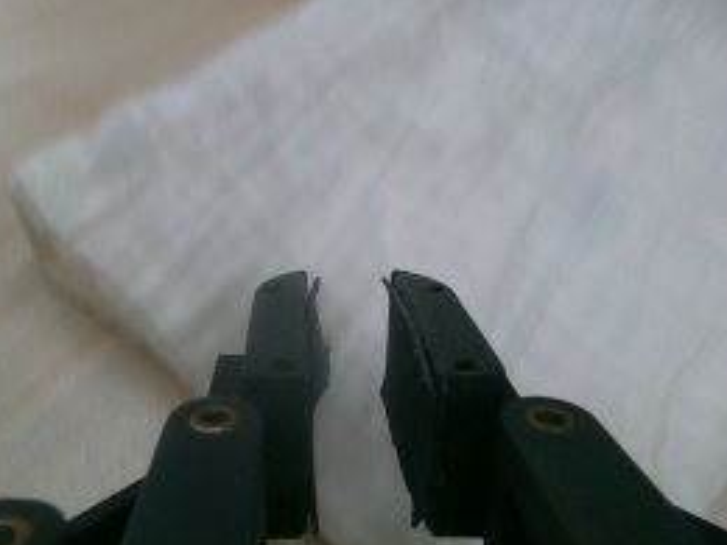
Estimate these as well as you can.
Operator: Camera-to-spot at 336,280 range?
Robot: About 11.7 cm.
Operator: Is it the case that the spot at 619,462 is closer to the camera than the spot at 627,350? Yes or no?
Robot: Yes.
Operator: The spot at 487,88 closer than the spot at 116,261? Yes or no?
Robot: No.
Operator: Seen from the camera, which is farther off, the spot at 102,484 or the spot at 616,46?
Robot: The spot at 616,46.
